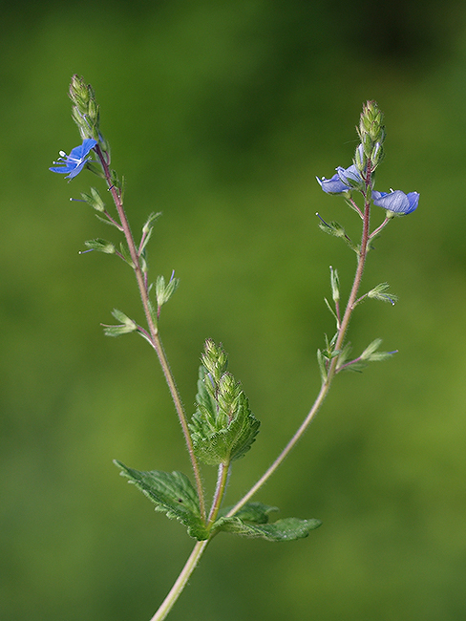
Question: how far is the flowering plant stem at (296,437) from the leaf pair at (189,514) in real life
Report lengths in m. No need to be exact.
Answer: About 0.03 meters

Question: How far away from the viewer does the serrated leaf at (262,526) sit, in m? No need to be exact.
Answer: About 0.24 meters

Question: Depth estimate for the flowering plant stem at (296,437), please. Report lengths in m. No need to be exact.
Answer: About 0.24 meters

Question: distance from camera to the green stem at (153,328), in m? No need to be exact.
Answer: About 0.23 meters

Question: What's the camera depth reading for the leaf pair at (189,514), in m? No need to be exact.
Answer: About 0.24 meters

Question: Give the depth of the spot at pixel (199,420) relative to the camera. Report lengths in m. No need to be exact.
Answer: About 0.24 meters

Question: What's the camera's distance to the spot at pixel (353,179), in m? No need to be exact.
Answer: About 0.23 meters

